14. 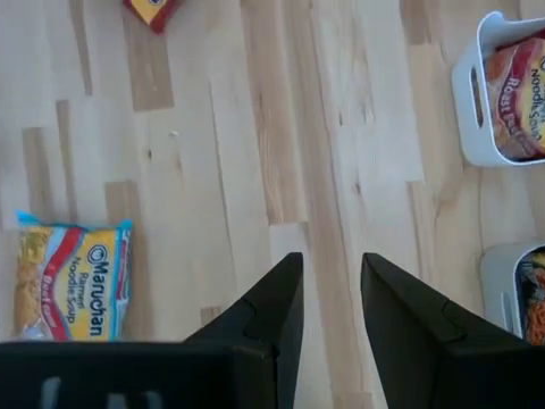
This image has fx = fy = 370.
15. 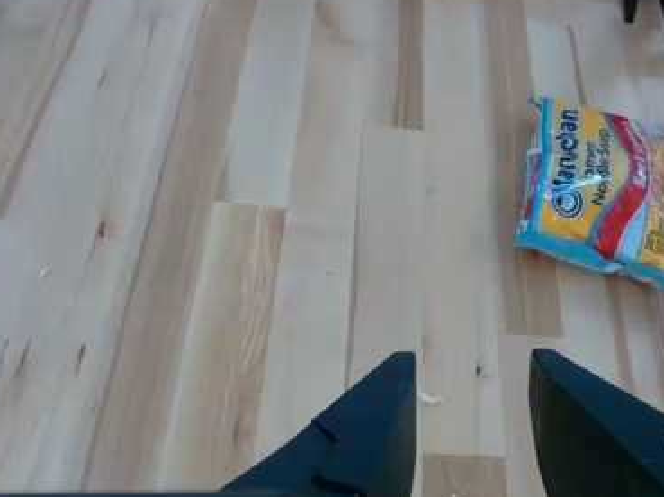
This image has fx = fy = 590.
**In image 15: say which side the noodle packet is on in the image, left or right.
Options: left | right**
right

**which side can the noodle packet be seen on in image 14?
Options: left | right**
left

